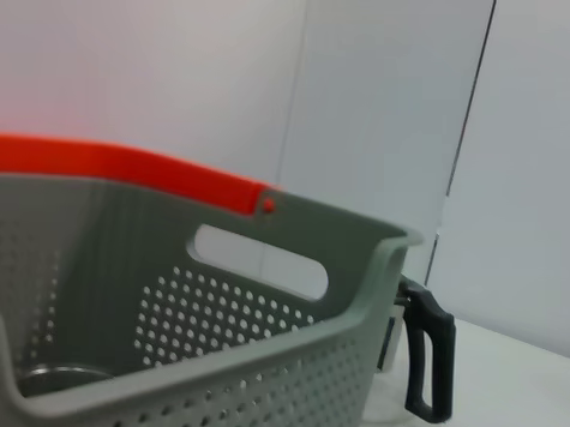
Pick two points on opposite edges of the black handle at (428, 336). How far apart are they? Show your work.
Real size ≈ 11.2 cm
Edge pixels: (425, 288), (434, 423)
Apparent size = √((434 − 425)² + (423 − 288)²) = 135 px
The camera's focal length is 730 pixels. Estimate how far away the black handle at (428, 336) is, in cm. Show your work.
Depth = focal length × real size ÷ apparent size = 730 × 11.2 ÷ 135 = 60.6 cm
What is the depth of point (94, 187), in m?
0.494
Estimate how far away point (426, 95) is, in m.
0.892
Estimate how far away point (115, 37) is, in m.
0.501
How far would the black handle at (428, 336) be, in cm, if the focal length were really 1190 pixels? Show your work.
Depth = focal length × real size ÷ apparent size = 1190 × 11.2 ÷ 135 = 98.7 cm
